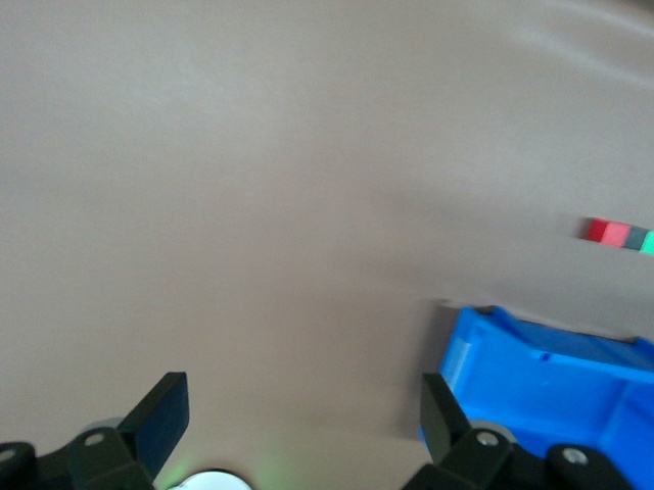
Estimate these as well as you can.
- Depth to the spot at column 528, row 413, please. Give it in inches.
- 28 inches or so.
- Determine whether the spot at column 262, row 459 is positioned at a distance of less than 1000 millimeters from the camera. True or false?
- True
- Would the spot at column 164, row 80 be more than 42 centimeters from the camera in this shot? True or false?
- True
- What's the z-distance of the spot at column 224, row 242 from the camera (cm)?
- That's 62 centimeters.
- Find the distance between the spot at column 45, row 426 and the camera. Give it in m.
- The camera is 0.70 meters from the spot at column 45, row 426.
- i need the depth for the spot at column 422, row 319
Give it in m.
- That's 0.66 meters.
